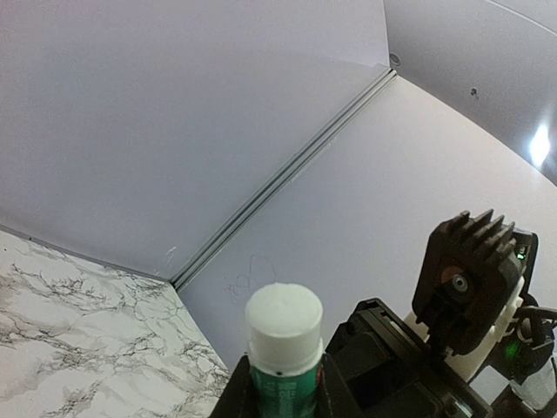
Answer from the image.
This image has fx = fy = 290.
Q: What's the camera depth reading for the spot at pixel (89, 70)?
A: ~338 mm
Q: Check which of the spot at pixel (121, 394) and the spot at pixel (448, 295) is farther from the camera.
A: the spot at pixel (121, 394)
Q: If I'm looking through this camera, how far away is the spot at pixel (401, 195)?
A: ~708 mm
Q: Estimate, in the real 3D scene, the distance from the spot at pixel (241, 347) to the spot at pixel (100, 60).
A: ~698 mm
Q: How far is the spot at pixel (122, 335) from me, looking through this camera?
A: ~434 mm
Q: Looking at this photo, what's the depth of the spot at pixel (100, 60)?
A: ~341 mm
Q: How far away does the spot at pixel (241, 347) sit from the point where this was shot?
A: ~702 mm
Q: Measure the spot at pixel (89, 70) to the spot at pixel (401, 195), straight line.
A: ~717 mm
